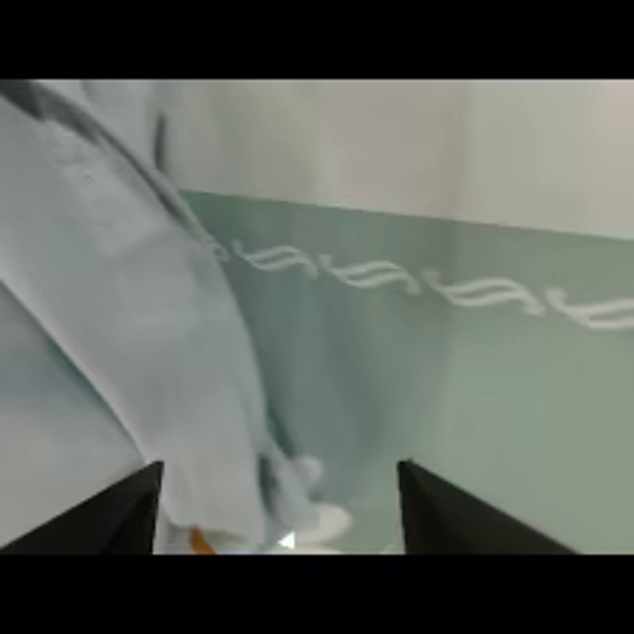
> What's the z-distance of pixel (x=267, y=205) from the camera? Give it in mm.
~224 mm
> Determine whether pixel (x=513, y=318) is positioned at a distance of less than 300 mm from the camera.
yes
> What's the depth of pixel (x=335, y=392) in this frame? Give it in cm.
~22.8 cm
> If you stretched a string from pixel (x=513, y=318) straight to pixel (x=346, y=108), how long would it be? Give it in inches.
~3.2 in
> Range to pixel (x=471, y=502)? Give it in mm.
~159 mm
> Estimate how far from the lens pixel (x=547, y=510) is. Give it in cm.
~19.1 cm
